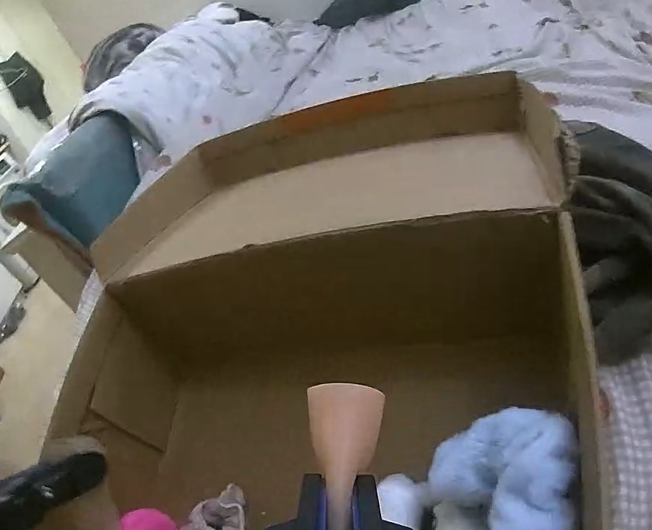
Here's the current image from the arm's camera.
[request] I'd like to know which is nearer the camera: the point at 535,106 or the point at 63,316.
[reply] The point at 535,106.
[request] Please identify which of the point at 314,257 and the point at 90,138 is nearest the camera.
[reply] The point at 314,257.
[request] Could you check which is nearer to the camera, the point at 326,6 or the point at 107,112?
[reply] The point at 107,112.
[request] what depth is the point at 144,507 at
In cm, please.
[reply] 26.8 cm.
[request] If you stretched a string from the point at 107,112 straight to the point at 535,106, how long would it be, in cm?
[reply] 67.6 cm.
